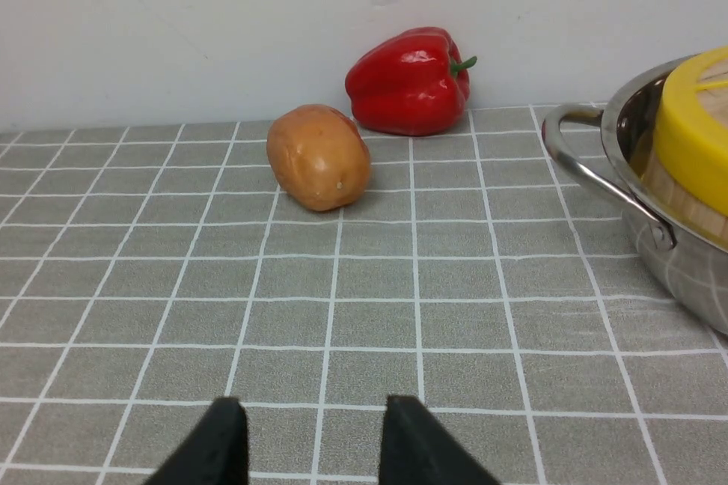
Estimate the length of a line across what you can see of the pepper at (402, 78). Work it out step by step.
Actual span ≈ 8.9 cm
Edges: (350, 69), (469, 90)
Span in pixels = √((469 - 350)² + (90 - 69)²) = 121 px
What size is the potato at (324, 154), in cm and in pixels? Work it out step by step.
Actual span ≈ 6.0 cm
Edges: (276, 179), (360, 137)
Span in pixels = √((360 - 276)² + (179 - 137)²) = 94 px
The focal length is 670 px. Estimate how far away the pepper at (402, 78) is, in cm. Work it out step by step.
Distance from the camera = focal length · actual span / span in pixels = 670 · 8.9 / 121 = 49.3 cm
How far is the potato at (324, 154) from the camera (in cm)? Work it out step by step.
Distance from the camera = focal length · actual span / span in pixels = 670 · 6.0 / 94 = 42.8 cm
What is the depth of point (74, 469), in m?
0.296
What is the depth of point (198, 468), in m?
0.088
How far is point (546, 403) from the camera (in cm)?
30.4
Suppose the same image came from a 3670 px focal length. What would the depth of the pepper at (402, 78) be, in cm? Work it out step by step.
Distance from the camera = focal length · actual span / span in pixels = 3670 · 8.9 / 121 = 269.9 cm
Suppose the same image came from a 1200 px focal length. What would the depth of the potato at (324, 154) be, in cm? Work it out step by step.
Distance from the camera = focal length · actual span / span in pixels = 1200 · 6.0 / 94 = 76.6 cm
